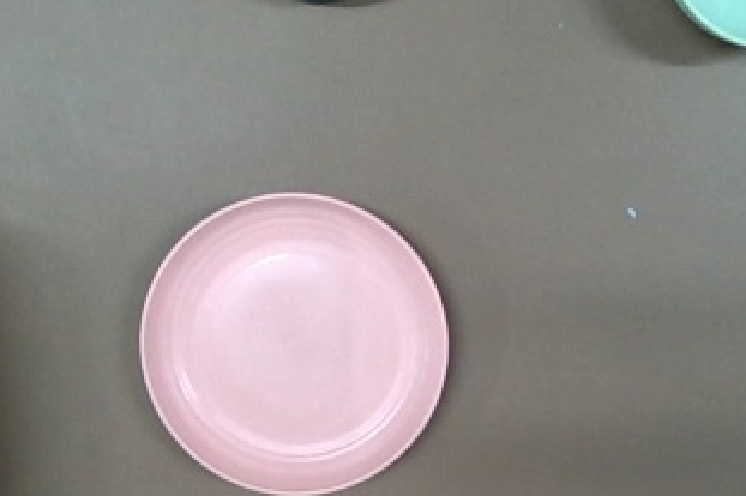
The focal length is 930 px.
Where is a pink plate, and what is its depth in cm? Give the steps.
Position in the image: (296, 327)
Endpoints: (142, 345), (447, 345)
Size in the image = 447 - 142 = 305 px
Real size: about 20.0 cm
Distance = focal length * real size / size in the image = 930 * 20.0 / 305 = 61.0 cm
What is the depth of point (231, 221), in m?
0.600
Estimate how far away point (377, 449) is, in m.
0.623
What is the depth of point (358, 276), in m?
0.608
